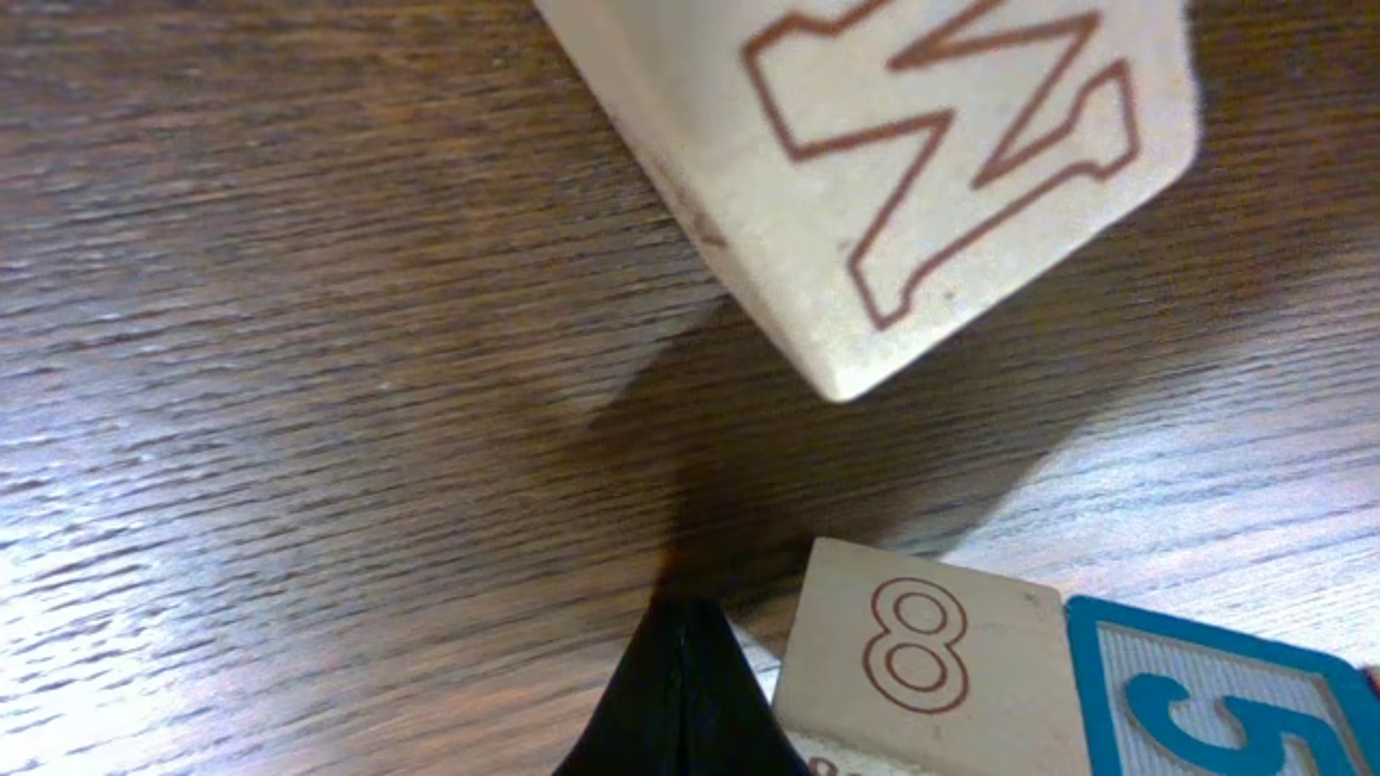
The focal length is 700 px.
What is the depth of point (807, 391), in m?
0.084
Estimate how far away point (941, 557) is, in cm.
10.6
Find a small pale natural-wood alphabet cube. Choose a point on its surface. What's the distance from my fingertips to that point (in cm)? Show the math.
Where the fingertips would meet: pixel (684, 637), depth ≈ 9.5 cm
Small pale natural-wood alphabet cube: pixel (928, 671), depth ≈ 7.7 cm
Forward = object depth − fingertip depth = 7.7 − 9.5 = -1.8 cm
Right of the fingertips ≈ 2.7 cm
Down from the fingertips ≈ -0.3 cm
Total distance = √(forward² + right² + down²) = √((-1.8)² + 2.7² + (-0.3)²) = 3.3 cm
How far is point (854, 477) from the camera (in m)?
0.093
